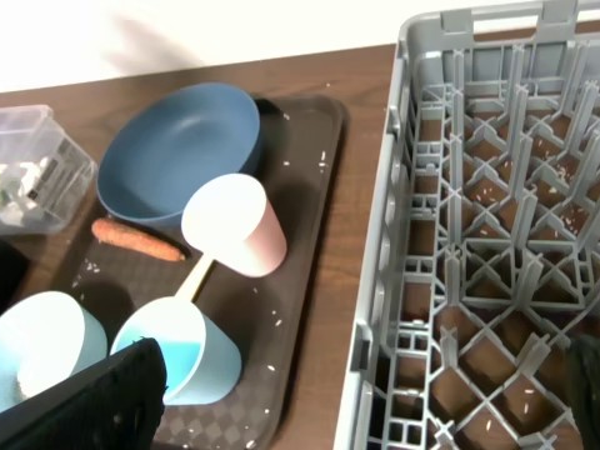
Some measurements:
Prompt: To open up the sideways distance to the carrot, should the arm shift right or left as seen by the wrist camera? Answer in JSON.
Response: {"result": "right"}

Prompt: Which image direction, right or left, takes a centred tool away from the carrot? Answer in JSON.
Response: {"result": "right"}

